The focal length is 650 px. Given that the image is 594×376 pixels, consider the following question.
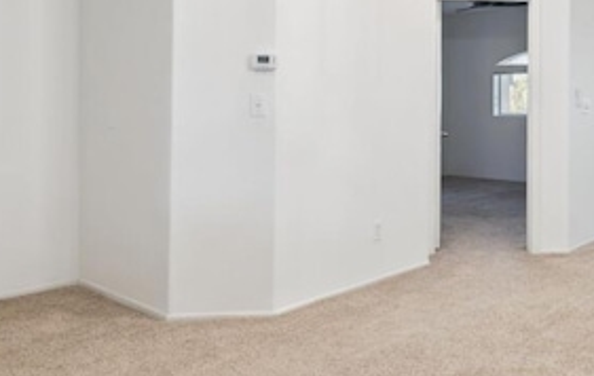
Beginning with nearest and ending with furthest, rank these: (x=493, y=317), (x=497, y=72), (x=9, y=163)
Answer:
1. (x=493, y=317)
2. (x=9, y=163)
3. (x=497, y=72)

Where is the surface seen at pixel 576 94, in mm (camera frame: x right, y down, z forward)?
(2355, -788, 5122)

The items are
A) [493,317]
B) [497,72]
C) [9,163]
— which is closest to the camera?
[493,317]

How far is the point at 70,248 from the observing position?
4.58 m

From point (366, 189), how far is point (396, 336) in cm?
113

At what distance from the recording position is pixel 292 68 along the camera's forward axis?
3721 mm

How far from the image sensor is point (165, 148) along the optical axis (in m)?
3.71

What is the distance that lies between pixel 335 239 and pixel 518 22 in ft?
22.1

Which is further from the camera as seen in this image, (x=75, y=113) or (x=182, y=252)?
(x=75, y=113)

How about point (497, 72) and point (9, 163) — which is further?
point (497, 72)

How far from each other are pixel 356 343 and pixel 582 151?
312 cm

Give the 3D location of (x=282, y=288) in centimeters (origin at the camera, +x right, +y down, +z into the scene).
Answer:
(-6, 56, 383)

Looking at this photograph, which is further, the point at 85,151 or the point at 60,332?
the point at 85,151

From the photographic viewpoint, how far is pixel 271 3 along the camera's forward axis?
3598 millimetres

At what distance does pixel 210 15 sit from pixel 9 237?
6.31 feet

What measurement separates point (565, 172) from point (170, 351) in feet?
11.2

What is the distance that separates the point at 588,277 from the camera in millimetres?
4338

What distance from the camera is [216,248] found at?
3.78m

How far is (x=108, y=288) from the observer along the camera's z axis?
14.2 feet

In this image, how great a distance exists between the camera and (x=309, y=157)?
12.7 feet

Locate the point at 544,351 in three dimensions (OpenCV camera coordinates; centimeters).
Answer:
(120, 79, 308)

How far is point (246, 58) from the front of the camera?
3.65 m

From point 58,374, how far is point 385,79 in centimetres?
248
